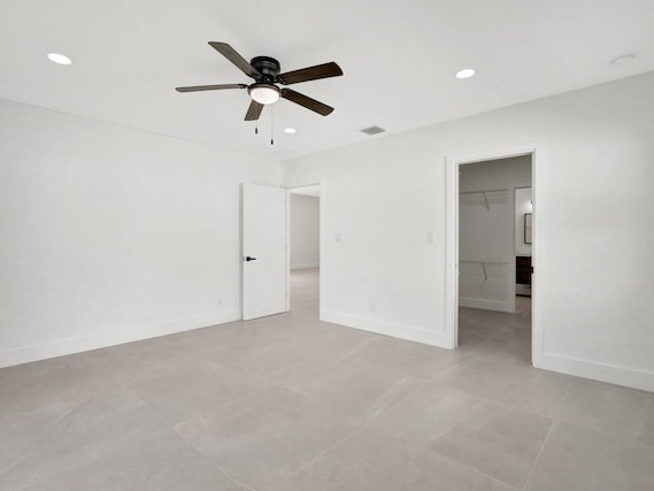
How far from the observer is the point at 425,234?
3928 mm

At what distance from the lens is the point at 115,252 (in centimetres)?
375

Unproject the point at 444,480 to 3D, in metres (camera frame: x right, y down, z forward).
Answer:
(0.62, 1.24, 1.71)

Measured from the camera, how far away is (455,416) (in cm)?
231

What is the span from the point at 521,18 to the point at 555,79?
1086 mm

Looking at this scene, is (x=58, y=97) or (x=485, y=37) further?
(x=58, y=97)

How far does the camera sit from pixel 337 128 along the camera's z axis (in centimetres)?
393

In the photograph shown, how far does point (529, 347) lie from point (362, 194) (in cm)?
273

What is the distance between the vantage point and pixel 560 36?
2184 mm

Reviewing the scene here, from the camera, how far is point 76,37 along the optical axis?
213cm

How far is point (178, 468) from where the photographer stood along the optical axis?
69.4 inches

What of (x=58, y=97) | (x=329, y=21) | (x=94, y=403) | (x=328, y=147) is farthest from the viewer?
(x=328, y=147)

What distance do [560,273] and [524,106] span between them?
168cm

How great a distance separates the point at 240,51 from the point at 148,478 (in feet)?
8.98

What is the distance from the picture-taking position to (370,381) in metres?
2.88

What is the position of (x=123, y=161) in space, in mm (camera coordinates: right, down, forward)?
(-2462, -1015, 3813)

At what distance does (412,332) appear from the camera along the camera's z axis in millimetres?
4027

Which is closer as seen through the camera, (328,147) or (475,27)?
(475,27)

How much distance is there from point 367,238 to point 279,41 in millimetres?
2758

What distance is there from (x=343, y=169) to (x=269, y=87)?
8.22 ft

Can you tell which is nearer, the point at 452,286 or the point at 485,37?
the point at 485,37

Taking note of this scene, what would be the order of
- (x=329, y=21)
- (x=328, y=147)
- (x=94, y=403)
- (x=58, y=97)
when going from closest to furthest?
1. (x=329, y=21)
2. (x=94, y=403)
3. (x=58, y=97)
4. (x=328, y=147)

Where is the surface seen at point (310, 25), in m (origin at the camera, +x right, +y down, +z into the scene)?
(-0.10, -1.41, 2.05)
